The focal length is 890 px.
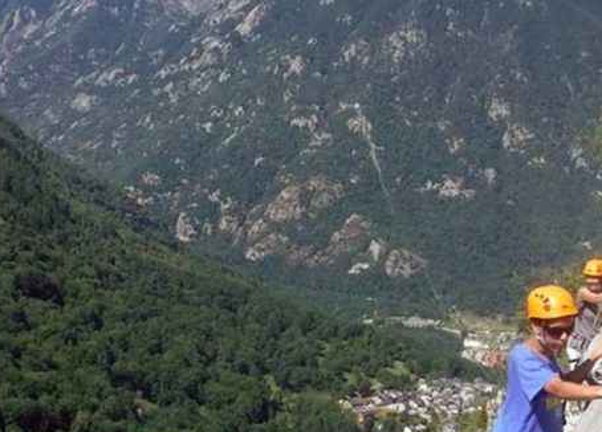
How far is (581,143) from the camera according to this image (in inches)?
1458

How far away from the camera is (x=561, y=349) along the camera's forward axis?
378 inches

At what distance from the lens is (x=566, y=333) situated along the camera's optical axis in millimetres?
9462

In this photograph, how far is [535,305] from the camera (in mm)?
9390

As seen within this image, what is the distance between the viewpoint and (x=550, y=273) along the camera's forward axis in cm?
2912

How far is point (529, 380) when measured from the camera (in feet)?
30.8

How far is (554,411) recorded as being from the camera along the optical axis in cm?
977

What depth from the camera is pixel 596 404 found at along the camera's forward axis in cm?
1331

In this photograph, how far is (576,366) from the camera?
35.7 ft

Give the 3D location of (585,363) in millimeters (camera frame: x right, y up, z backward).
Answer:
(3289, -1712, -10452)
